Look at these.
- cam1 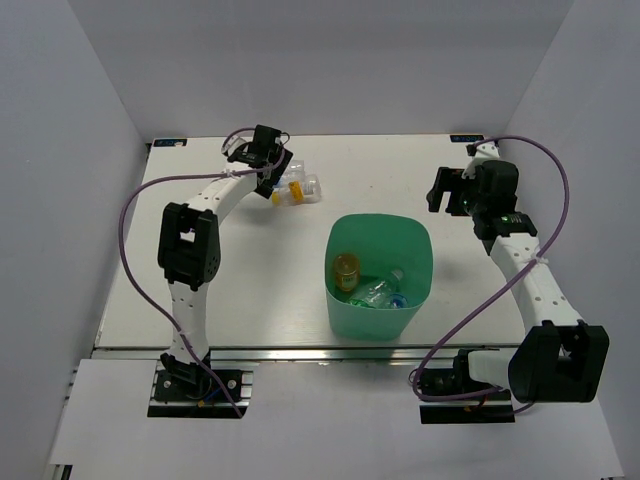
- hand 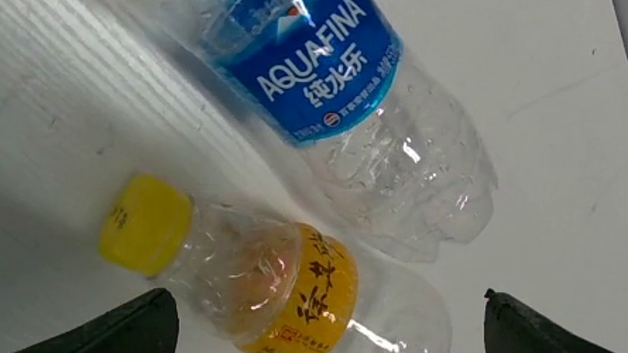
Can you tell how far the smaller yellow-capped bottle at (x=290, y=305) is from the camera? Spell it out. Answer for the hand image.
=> Twenty centimetres
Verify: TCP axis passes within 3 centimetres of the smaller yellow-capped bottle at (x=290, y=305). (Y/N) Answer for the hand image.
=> N
